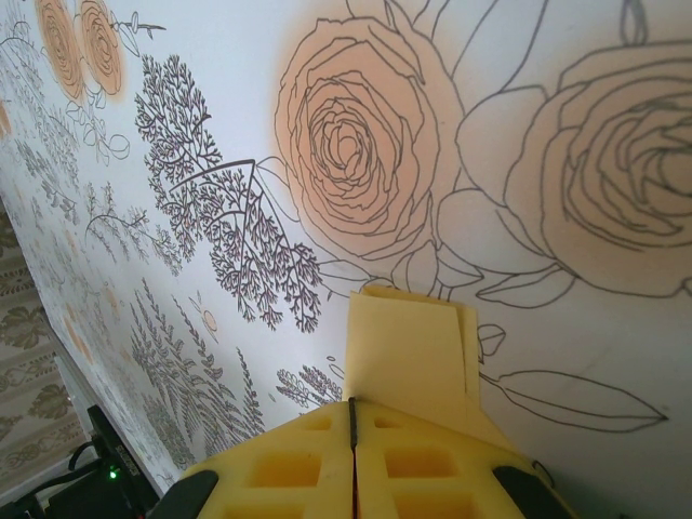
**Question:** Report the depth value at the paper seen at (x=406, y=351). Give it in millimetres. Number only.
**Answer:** 75

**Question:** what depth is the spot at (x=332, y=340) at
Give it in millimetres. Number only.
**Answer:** 92

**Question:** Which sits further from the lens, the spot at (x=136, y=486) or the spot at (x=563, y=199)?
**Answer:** spot at (x=136, y=486)

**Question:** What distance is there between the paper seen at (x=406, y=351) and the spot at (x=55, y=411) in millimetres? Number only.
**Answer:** 782

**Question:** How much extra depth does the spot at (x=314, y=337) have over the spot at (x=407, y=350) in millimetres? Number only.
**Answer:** 22

